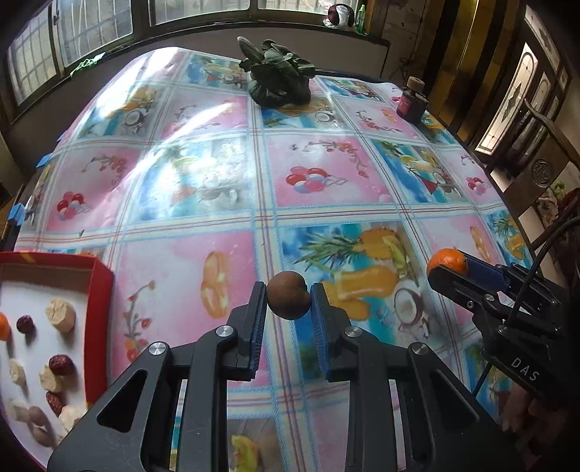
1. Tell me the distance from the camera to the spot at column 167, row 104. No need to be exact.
27 centimetres or so.
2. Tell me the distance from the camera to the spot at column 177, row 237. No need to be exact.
18 centimetres or so.
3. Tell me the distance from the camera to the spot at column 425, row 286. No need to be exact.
17 centimetres or so.
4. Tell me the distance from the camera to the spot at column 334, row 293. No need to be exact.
17 centimetres or so.
